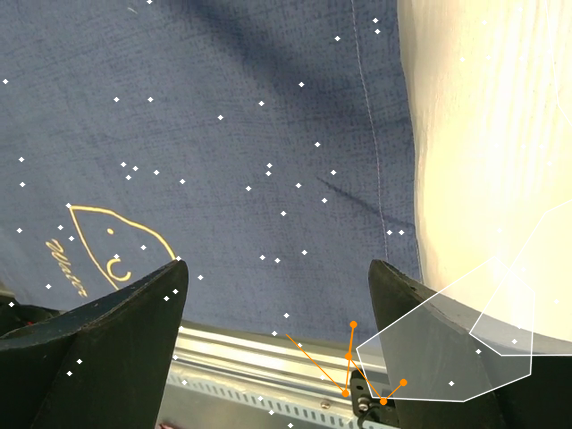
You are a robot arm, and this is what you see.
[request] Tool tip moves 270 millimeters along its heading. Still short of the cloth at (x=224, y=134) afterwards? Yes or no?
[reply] No.
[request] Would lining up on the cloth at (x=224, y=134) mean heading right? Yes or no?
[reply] No.
